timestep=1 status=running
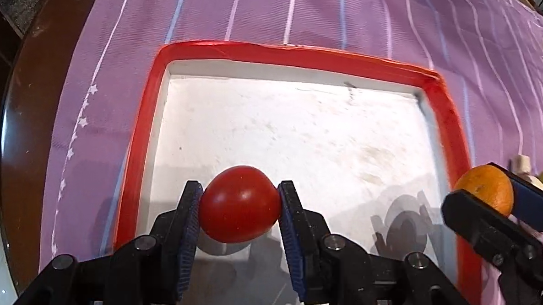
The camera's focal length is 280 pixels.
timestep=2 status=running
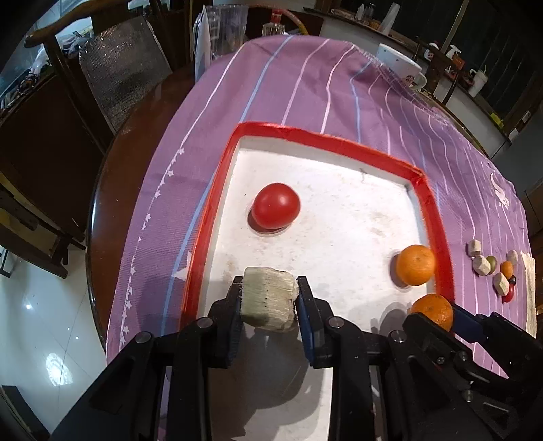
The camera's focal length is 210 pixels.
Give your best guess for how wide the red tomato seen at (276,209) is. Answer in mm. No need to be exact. 34 millimeters
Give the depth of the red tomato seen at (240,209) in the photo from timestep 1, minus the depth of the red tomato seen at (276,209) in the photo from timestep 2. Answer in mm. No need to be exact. -36 millimeters
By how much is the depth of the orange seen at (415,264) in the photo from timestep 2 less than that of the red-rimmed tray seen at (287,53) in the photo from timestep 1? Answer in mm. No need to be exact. 38 millimeters
